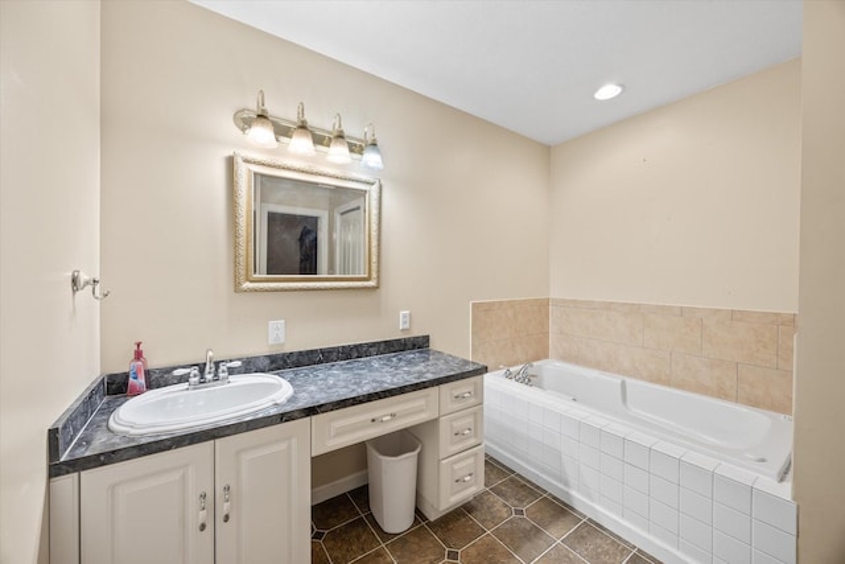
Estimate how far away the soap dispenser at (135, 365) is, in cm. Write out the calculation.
Edge pixels: (140, 341), (136, 395)
Actual size ≈ 21.9 cm
Size in pixels = sqrt((140 - 136)^2 + (395 - 341)^2) = 54 px
Focal length ≈ 340 px
Depth = focal length * actual size / size in pixels = 340 * 21.9 / 54 = 137.9 cm
